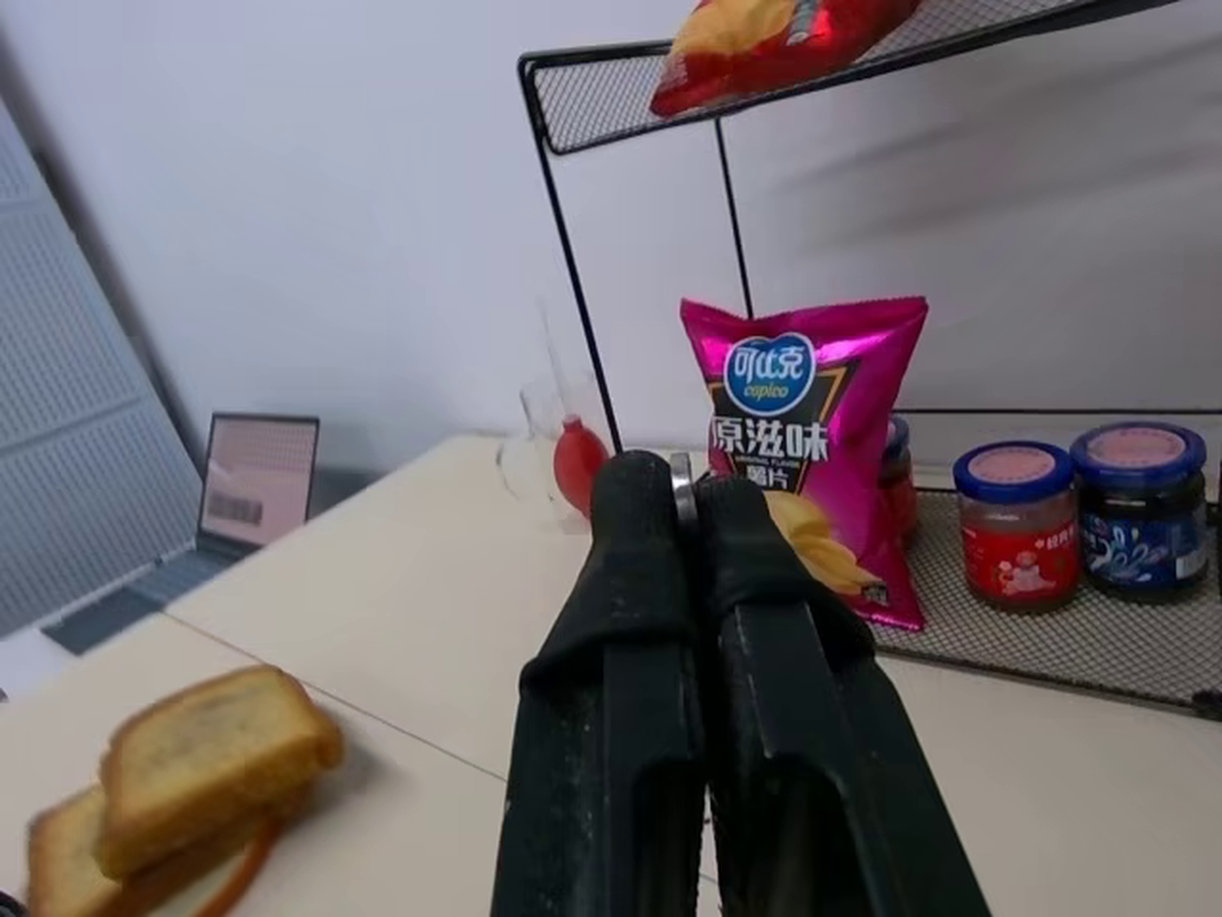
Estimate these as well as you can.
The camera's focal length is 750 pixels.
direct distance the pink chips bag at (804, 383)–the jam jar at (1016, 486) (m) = 0.127
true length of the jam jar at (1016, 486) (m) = 0.100
